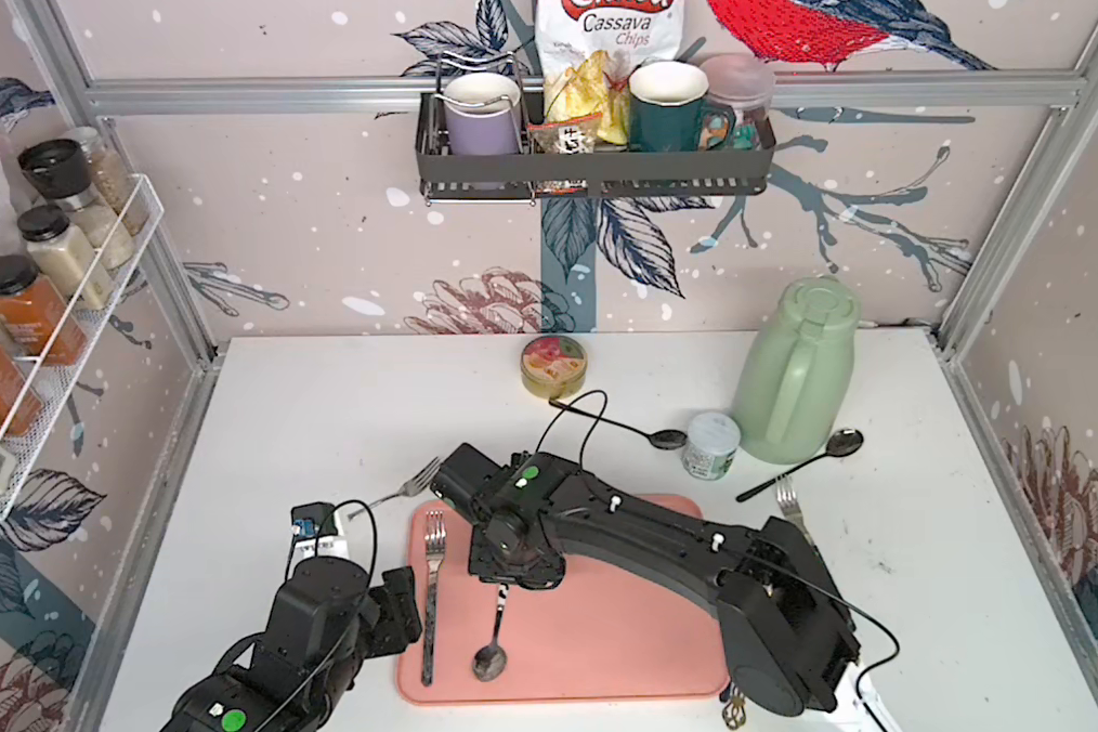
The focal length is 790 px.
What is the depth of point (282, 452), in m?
1.108
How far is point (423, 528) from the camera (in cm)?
100.6
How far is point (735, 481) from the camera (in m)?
1.069
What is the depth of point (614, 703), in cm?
87.4
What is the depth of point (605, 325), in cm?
126.5
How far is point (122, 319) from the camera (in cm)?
106.5
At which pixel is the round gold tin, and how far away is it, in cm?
(552, 368), 115.8 cm
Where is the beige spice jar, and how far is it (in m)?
(63, 258), 0.774 m
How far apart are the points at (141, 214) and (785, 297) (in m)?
0.769
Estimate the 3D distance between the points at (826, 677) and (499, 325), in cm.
79.8
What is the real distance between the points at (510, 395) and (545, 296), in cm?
17.4
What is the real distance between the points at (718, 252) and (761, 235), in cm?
6.7
